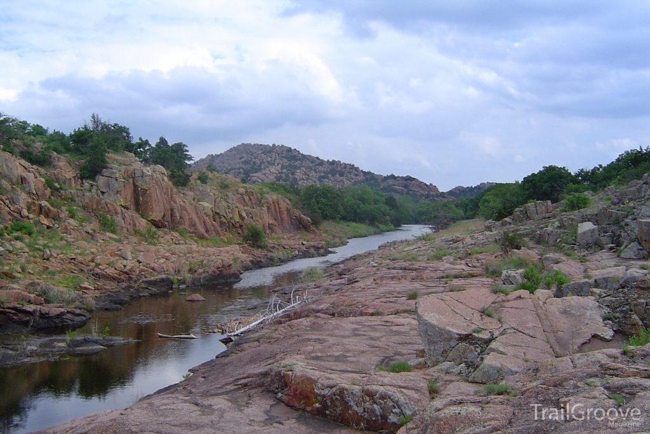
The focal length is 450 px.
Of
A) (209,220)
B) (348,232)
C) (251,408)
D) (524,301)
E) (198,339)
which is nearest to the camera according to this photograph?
(251,408)

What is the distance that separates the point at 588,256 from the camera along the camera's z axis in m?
16.8

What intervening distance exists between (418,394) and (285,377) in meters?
2.80

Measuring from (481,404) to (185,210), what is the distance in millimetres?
38630

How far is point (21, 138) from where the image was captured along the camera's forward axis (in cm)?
3294

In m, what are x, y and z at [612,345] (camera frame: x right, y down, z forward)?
(4.99, 2.23, 7.87)

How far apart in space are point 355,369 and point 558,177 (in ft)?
126

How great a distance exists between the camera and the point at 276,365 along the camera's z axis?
30.6ft

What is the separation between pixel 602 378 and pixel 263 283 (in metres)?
27.0

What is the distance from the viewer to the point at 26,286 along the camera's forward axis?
21.1 metres

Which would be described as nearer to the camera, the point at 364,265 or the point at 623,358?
the point at 623,358

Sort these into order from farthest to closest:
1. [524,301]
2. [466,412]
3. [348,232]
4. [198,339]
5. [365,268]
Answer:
1. [348,232]
2. [365,268]
3. [198,339]
4. [524,301]
5. [466,412]

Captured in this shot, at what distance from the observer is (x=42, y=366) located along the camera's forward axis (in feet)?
49.9

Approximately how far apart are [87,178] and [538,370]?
3620 centimetres

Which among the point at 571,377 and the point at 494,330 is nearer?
the point at 571,377

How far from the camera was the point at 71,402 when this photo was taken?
41.5 ft

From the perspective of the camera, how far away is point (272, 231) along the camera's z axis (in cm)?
5506

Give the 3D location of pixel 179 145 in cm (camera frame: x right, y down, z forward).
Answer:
(-1857, -914, 5775)

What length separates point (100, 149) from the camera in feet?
120

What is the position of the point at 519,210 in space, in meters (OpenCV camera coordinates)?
(13.32, -0.43, 31.02)

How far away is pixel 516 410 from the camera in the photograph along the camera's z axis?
5379mm

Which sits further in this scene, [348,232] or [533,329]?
[348,232]

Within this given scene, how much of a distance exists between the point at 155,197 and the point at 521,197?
3413 centimetres
